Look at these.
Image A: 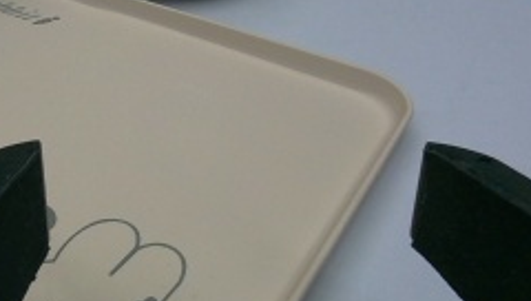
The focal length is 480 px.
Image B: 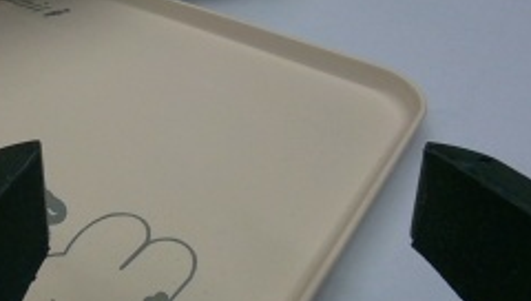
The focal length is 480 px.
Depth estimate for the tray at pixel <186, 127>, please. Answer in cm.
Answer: 24 cm.
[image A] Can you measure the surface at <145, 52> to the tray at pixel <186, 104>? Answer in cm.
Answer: 7 cm.
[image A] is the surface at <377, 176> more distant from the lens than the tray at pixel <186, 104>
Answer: No.
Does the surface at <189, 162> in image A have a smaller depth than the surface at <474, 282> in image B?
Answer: No.
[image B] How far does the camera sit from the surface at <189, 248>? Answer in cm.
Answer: 18 cm.
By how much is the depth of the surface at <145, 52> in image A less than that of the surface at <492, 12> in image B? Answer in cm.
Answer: 9 cm.
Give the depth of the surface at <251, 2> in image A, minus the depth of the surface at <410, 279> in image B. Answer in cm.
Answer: 20 cm.
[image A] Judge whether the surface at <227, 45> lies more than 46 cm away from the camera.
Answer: No.
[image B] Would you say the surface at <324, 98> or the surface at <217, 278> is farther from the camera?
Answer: The surface at <324, 98>.
